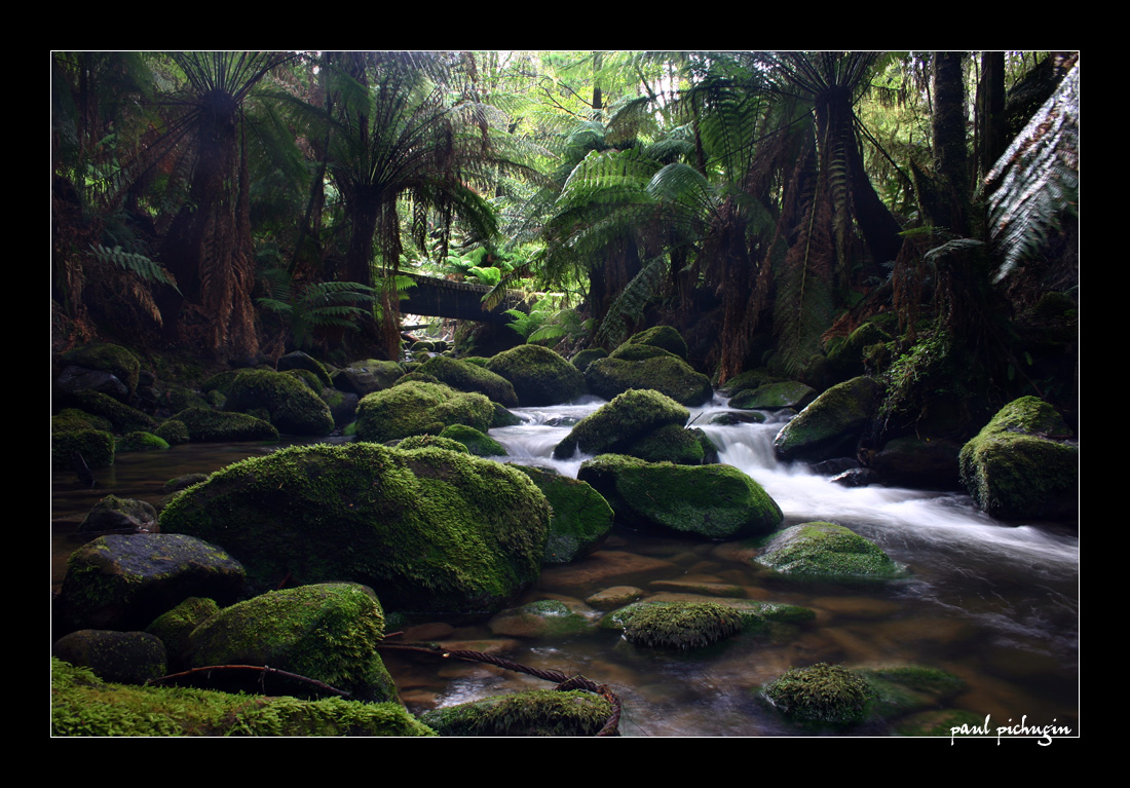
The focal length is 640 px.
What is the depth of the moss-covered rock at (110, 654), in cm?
200.8
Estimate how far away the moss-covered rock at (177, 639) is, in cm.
227.9
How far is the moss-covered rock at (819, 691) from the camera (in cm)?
218.9
